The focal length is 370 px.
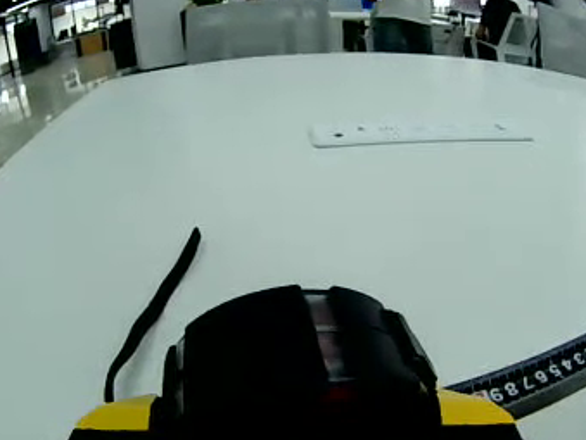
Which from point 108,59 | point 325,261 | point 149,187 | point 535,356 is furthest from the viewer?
point 108,59

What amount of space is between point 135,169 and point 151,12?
5173mm

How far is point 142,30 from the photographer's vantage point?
434.2cm

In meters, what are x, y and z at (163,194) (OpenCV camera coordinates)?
(-0.116, -0.023, 0.312)

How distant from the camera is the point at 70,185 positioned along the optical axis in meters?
0.342

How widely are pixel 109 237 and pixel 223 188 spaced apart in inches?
4.19

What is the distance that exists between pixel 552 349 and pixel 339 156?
10.27 inches

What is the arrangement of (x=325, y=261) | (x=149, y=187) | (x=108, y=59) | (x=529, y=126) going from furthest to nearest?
1. (x=108, y=59)
2. (x=529, y=126)
3. (x=149, y=187)
4. (x=325, y=261)

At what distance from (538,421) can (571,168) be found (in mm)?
332

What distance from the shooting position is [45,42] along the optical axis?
466.3cm

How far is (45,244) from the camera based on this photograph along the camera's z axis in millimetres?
260

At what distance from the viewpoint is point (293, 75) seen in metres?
0.656

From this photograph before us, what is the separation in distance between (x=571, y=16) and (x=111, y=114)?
1771mm

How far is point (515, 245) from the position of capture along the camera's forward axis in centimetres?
23.2

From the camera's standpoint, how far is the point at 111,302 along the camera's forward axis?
20.7 centimetres

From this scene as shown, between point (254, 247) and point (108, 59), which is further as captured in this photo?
point (108, 59)

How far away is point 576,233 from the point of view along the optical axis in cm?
23.8

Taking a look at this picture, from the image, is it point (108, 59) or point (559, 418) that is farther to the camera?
point (108, 59)

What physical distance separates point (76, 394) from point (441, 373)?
189mm

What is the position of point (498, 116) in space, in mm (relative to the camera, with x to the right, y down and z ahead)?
(304, -155, 466)

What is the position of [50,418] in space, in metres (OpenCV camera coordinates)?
(-0.127, 0.102, 0.138)

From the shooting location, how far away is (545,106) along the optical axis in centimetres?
53.4

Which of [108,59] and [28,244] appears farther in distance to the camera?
[108,59]
